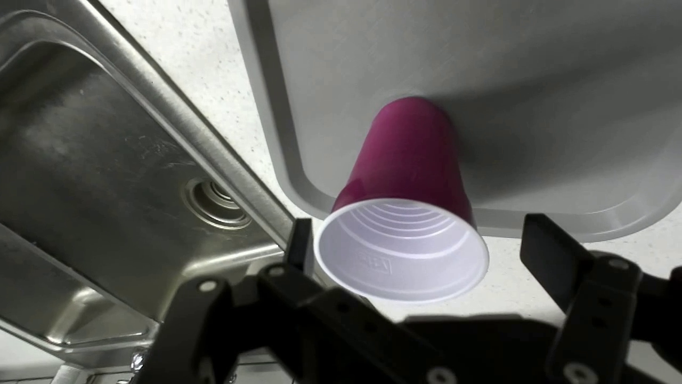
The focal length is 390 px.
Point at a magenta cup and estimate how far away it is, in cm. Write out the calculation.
Position in the image: (401, 251)
Endpoints: (368, 133), (415, 302)
Apparent size = √((415 − 368)² + (302 − 133)²) = 175 px
Physical size ≈ 11.1 cm
Distance from the camera = focal length × physical size ÷ apparent size = 390 × 11.1 ÷ 175 = 24.7 cm
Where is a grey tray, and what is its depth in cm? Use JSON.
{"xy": [550, 75], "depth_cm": 24.7}
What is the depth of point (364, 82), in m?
0.273
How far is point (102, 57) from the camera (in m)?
0.299
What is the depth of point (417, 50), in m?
0.250
